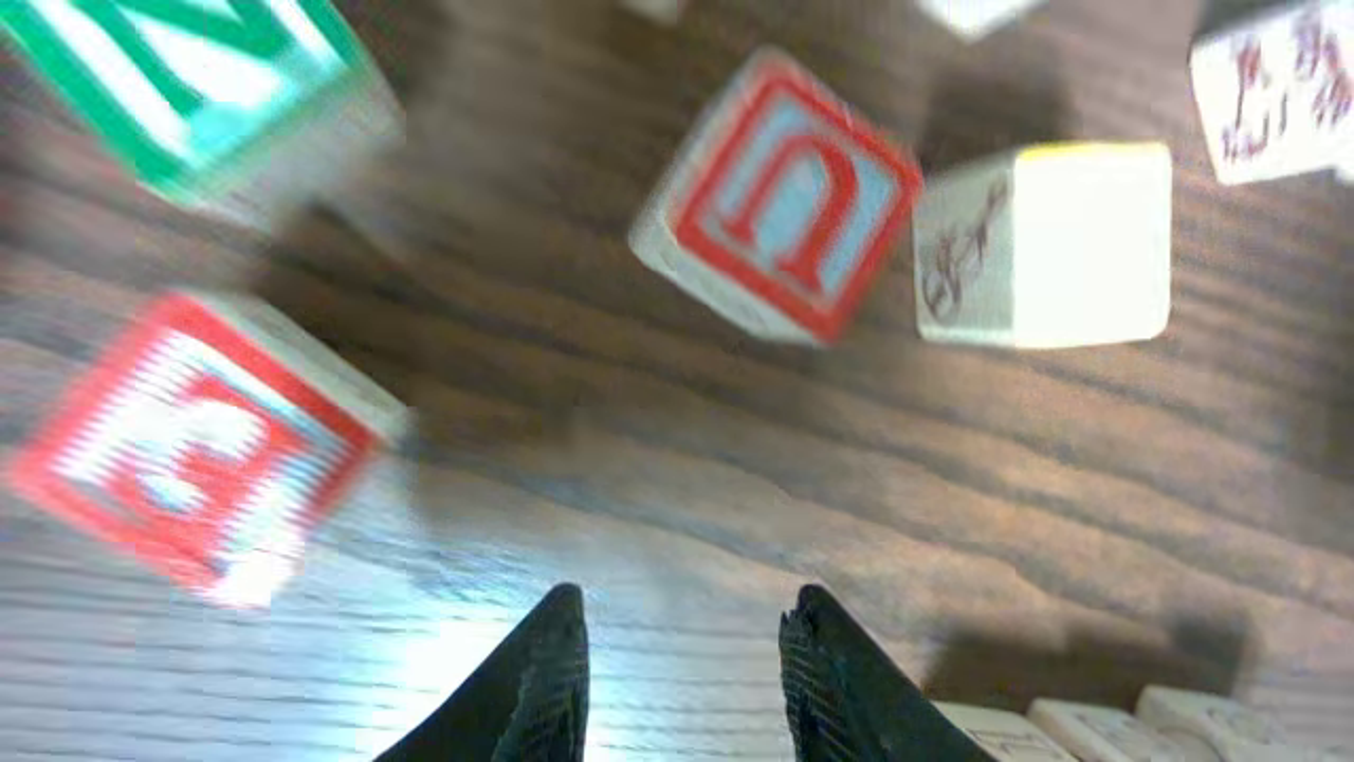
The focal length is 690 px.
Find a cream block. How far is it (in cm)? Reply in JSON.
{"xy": [1050, 242], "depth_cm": 10.8}
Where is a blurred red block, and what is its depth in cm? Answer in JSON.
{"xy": [195, 441], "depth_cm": 8.2}
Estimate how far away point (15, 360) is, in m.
0.10
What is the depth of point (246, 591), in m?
0.09
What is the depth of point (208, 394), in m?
0.08
